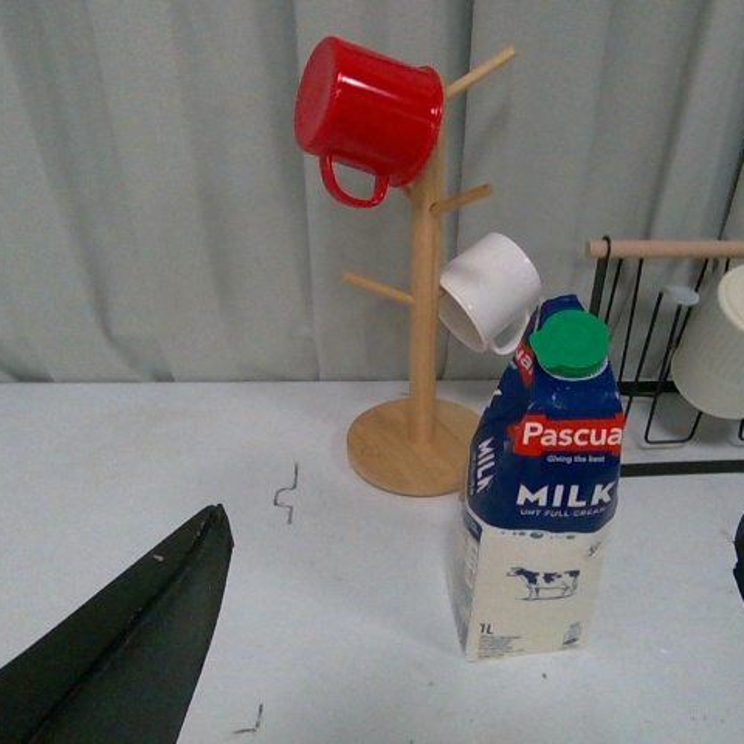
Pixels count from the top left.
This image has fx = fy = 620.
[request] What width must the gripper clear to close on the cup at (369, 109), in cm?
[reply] 8.7 centimetres
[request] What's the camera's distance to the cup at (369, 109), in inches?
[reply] 13.6 inches
